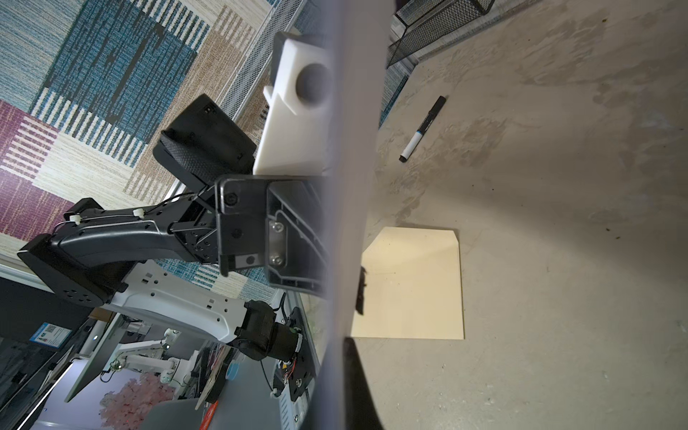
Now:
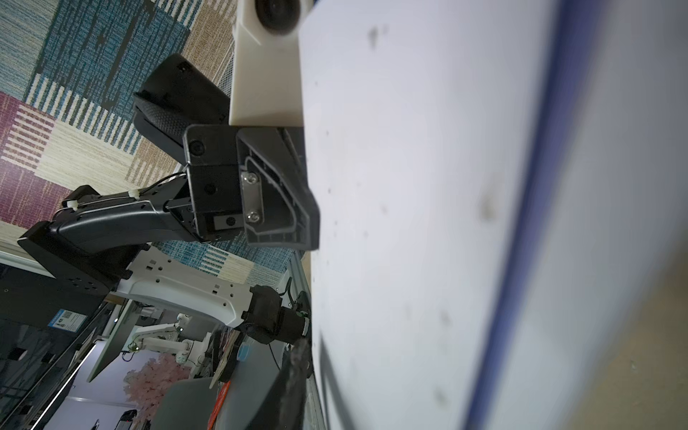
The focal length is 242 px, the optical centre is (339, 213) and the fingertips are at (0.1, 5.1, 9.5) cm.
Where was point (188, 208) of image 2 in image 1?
[192, 233]
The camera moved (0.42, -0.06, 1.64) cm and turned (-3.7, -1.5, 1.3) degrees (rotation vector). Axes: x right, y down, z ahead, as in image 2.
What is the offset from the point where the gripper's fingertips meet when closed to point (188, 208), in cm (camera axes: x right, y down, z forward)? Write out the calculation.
Match in image 1: (192, 233)
Lens distortion: small
With the camera's turn undone = (192, 233) rotated by (3.7, 1.5, -1.3) degrees = (201, 220)
Shift in x = 201 - 188 = 13 px
Pixels from centre = 201 - 339 = -138 px
Depth = (focal length * move right - pixels from centre * move ahead) / shift = (242 * 0.42 - (-138) * 1.64) / 13 = (101.64 - (-226.32)) / 13 = 327.96 / 13 = 25.2 cm
Right of the camera = (x - centre x) * depth / focal length = (188 - 339) * 25.2 / 242 = -15.7 cm
Down from the camera = (y - centre y) * depth / focal length = (208 - 213) * 25.2 / 242 = -0.5 cm
From the fingertips = (right, down, depth) - fingertips = (-15.7, -0.5, 25.2) - (0.1, 5.1, 9.5) = (-15.8, -5.6, 15.7) cm
Between the fingers? no
